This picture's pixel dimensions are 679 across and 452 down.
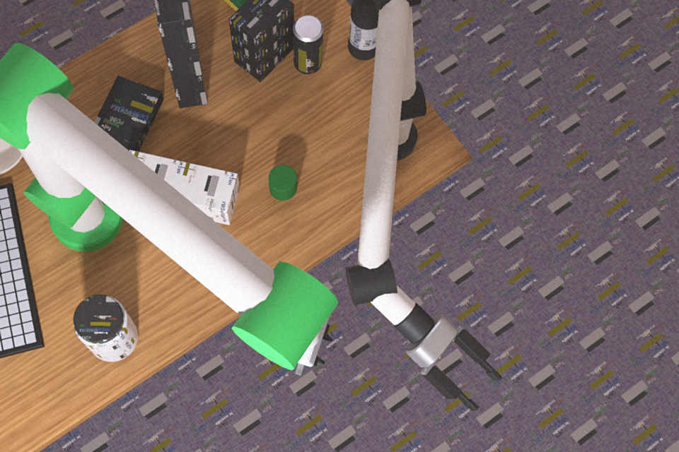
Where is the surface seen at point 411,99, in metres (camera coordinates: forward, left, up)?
(1.721, -0.119, 0.208)

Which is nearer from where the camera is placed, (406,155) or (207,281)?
(207,281)

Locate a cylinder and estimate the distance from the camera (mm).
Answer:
(283, 182), 1818 mm

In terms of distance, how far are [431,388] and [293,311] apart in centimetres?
143.4

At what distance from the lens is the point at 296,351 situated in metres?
1.283

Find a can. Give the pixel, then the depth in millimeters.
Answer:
(308, 44), 1828 millimeters

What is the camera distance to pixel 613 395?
265.9 cm

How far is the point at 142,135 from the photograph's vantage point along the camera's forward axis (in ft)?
6.128

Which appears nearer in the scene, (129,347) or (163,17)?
(163,17)

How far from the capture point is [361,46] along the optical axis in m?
1.904

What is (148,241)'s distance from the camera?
1828 mm

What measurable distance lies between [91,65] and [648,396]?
5.296 feet

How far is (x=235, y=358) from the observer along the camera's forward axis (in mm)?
2655

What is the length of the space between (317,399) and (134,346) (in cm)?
95.2

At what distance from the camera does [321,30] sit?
182.2cm

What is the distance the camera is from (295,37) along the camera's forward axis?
182.9 centimetres

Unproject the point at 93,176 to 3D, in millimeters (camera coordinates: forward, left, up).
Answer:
(1312, 308, 61)

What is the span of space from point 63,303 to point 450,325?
674 mm
